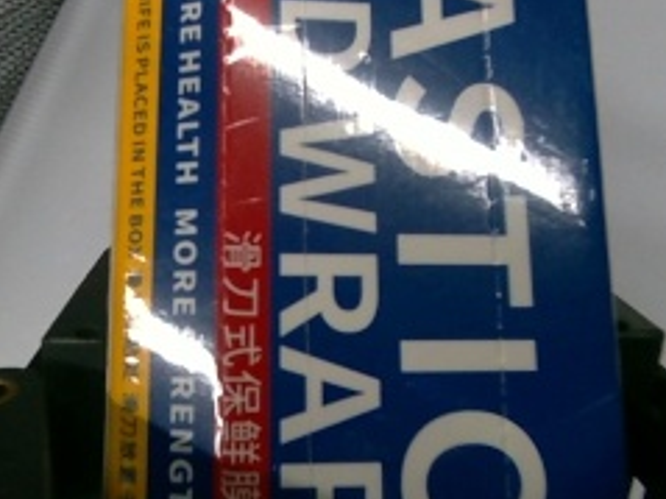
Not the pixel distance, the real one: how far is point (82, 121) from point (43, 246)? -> about 5.1 cm
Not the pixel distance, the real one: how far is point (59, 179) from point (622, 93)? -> about 20.6 cm
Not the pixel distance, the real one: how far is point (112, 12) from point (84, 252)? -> about 9.9 cm
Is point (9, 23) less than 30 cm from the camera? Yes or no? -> yes
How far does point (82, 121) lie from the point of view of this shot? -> about 22.4 cm
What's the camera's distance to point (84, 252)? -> about 21.3 cm
